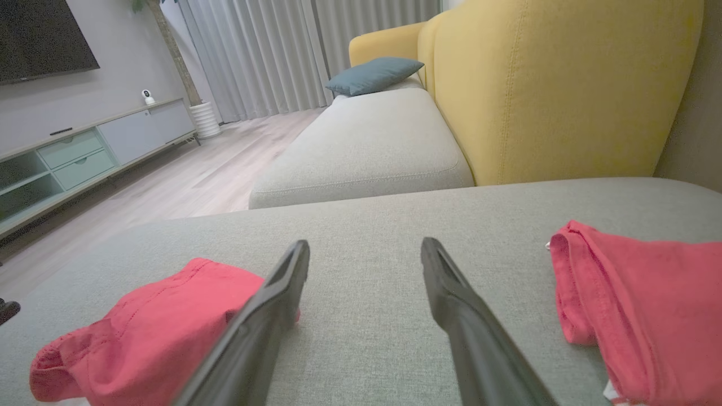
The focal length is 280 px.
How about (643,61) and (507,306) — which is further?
(643,61)

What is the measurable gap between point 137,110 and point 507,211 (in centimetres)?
295.0

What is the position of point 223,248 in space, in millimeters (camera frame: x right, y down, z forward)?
(-197, 33, 396)

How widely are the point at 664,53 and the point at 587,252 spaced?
428 millimetres

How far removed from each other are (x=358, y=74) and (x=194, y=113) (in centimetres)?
228.7

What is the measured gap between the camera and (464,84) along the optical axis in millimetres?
695

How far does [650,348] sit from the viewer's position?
15.9cm

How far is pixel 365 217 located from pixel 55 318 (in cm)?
43.0

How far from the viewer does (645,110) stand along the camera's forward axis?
428mm

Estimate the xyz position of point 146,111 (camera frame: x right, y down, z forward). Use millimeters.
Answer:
(-1855, -982, 2335)

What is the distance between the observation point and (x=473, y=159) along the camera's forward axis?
2.079ft

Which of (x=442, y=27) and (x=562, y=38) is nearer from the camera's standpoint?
(x=562, y=38)

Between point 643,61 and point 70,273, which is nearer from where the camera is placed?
point 643,61

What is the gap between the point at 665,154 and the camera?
469mm

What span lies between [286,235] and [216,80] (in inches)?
164.51

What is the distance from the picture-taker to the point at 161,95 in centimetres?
287.1

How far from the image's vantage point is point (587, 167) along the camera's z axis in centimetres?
48.7

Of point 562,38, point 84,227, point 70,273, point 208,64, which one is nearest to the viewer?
point 562,38

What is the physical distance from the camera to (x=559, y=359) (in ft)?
0.635

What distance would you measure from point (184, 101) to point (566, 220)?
134.34 inches

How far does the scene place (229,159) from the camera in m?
2.266

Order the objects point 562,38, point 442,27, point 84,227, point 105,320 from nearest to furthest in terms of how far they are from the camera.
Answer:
point 105,320
point 562,38
point 442,27
point 84,227

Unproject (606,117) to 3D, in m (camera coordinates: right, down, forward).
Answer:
(0.400, -0.178, 0.439)
